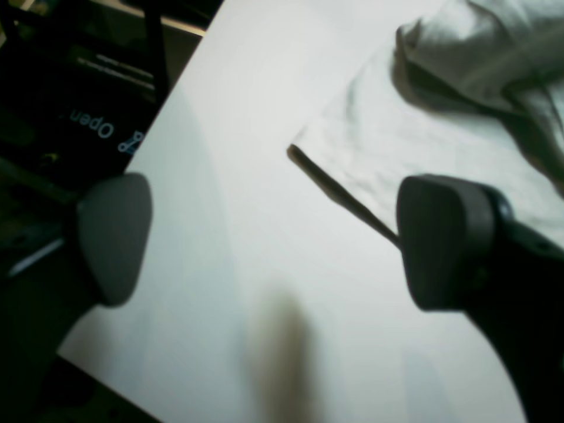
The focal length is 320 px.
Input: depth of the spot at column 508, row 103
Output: 19.5 centimetres
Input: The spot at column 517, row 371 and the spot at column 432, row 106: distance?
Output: 18.6 centimetres
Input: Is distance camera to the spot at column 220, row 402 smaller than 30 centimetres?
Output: yep
